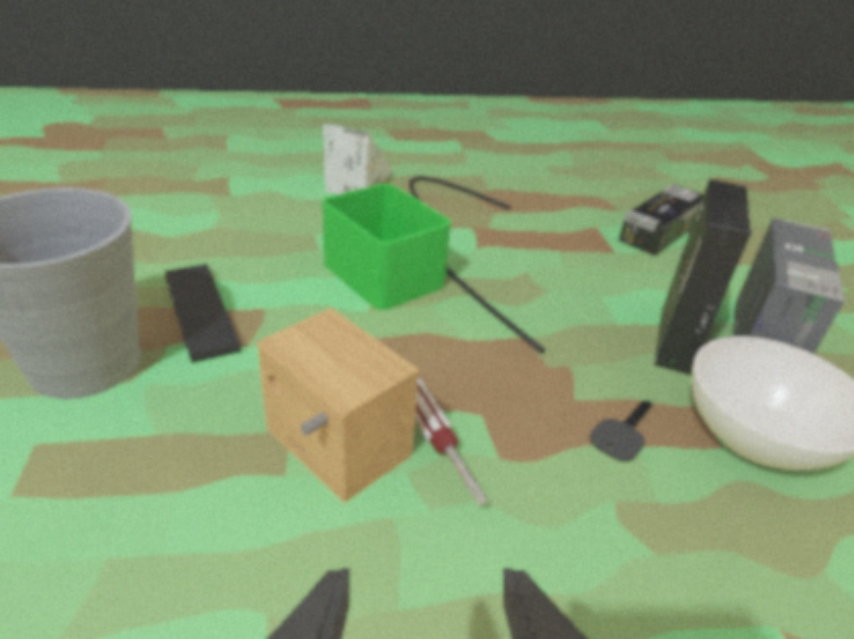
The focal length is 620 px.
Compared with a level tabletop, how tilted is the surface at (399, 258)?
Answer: 90 degrees
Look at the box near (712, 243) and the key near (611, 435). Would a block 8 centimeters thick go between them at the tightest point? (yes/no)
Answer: No
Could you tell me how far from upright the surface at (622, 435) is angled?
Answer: 90 degrees
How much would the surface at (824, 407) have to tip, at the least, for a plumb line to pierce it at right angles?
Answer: 56 degrees
